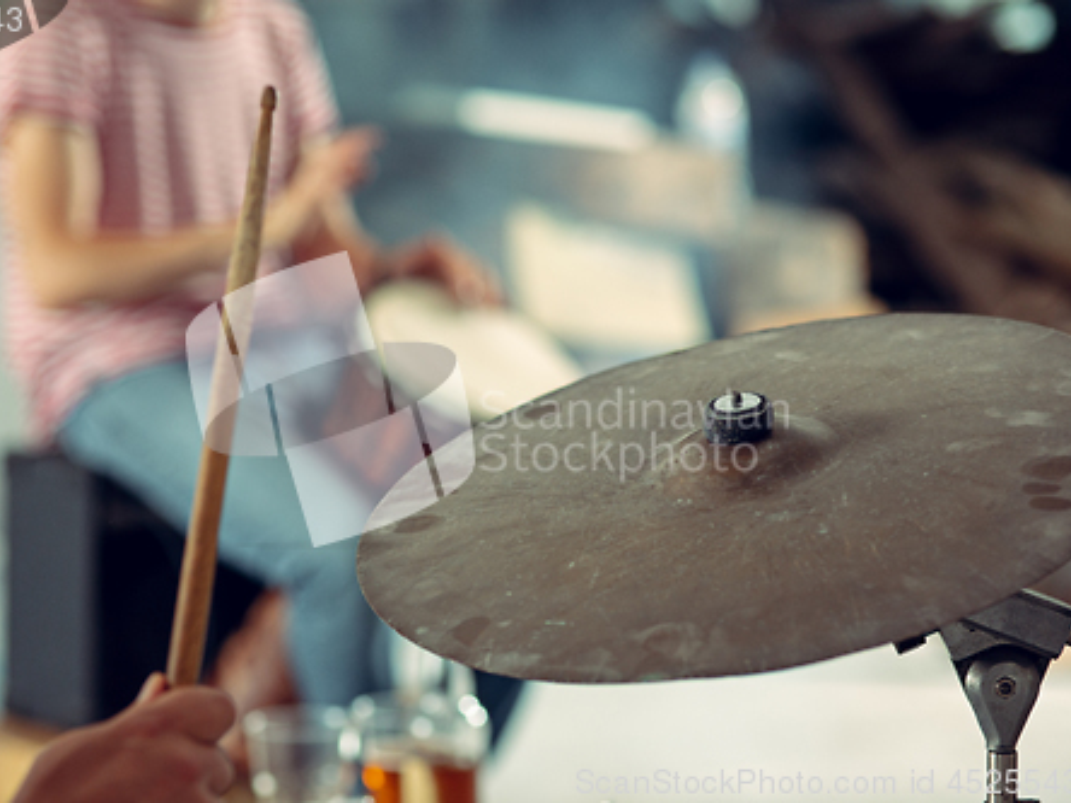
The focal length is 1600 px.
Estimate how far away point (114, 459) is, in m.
1.271
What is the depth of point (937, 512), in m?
0.704
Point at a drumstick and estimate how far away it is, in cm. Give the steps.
Position in the image: (215, 459)
Endpoints: (177, 686), (268, 88)
Span in the image = sqrt((268 - 177)**2 + (686 - 88)**2) = 605 px
Actual span ~ 31.1 cm
Depth = focal length * actual span / span in the image = 1600 * 31.1 / 605 = 82.2 cm
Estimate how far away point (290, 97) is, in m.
1.440
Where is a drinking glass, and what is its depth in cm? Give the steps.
Position in the image: (297, 753)
Endpoints: (247, 717), (348, 789)
Span in the image = sqrt((348 - 247)**2 + (789 - 717)**2) = 124 px
Actual span ~ 8.4 cm
Depth = focal length * actual span / span in the image = 1600 * 8.4 / 124 = 108.4 cm
